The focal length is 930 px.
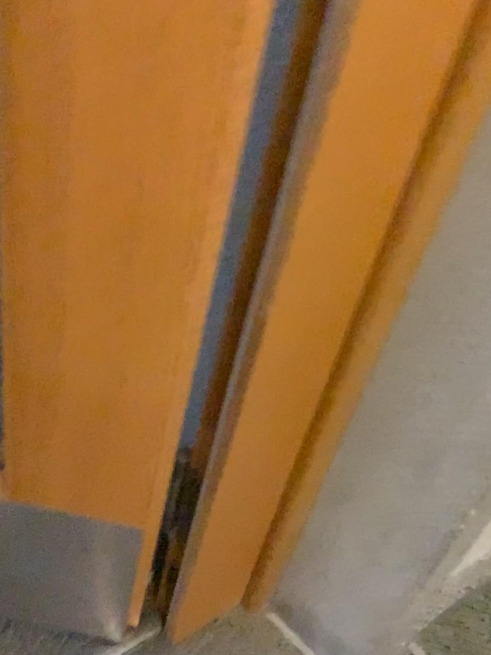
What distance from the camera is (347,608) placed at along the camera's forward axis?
1.22m

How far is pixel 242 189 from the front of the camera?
28.5 inches

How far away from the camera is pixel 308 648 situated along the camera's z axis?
133 centimetres

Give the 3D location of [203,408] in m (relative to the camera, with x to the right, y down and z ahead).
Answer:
(-0.04, 0.08, 0.98)

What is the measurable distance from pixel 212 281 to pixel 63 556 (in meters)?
0.44

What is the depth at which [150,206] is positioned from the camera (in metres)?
0.71

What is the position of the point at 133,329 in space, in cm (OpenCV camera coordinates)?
(-10, 0, 82)

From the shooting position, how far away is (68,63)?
2.02 ft

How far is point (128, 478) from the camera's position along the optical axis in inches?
38.8

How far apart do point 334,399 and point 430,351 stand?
0.48 ft

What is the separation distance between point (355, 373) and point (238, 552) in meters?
0.37

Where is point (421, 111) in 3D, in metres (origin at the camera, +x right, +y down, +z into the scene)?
(0.13, -0.16, 0.70)

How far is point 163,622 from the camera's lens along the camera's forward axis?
4.18 ft

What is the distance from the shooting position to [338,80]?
0.63 metres

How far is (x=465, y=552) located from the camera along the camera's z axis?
104 cm

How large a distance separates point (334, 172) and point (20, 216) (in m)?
0.25
